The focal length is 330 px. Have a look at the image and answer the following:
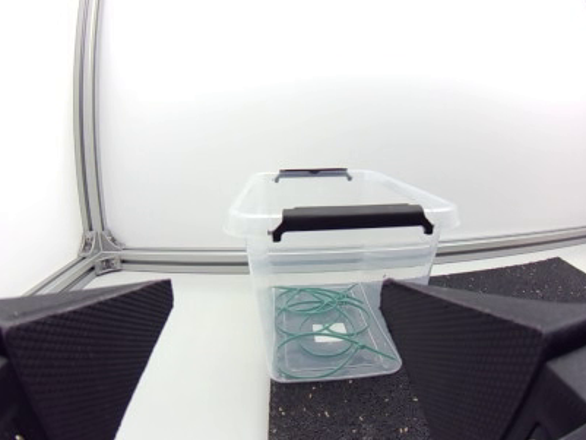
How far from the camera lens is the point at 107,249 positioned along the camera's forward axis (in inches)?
23.55

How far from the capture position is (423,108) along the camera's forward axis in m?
0.593

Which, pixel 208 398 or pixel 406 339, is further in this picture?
pixel 208 398

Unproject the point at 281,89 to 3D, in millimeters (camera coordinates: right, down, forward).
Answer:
(-20, -240, 577)

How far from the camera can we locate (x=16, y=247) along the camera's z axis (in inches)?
14.84

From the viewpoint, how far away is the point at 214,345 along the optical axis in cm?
38.1

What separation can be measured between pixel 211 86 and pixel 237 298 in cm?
38.5

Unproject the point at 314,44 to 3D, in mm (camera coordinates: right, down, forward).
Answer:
(45, -327, 558)

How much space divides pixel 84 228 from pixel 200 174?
275mm

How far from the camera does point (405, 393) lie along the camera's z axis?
275 millimetres

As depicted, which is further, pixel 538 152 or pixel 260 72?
pixel 538 152

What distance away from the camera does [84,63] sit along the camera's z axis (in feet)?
1.651

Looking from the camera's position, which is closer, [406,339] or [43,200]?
[406,339]

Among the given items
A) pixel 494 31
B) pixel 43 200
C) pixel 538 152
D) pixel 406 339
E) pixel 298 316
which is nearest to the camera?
pixel 406 339

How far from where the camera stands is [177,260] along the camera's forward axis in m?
0.602

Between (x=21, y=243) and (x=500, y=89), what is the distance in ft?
3.151

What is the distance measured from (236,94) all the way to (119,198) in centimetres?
32.0

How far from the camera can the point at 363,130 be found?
23.67 inches

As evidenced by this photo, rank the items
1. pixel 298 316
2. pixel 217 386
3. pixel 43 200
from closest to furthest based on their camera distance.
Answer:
pixel 298 316 < pixel 217 386 < pixel 43 200

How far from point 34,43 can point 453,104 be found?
79.7cm

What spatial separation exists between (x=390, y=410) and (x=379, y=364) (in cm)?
5.5

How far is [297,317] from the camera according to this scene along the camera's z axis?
10.79 inches

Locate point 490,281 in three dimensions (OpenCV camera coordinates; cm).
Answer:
(33.8, 10.9, 48.9)
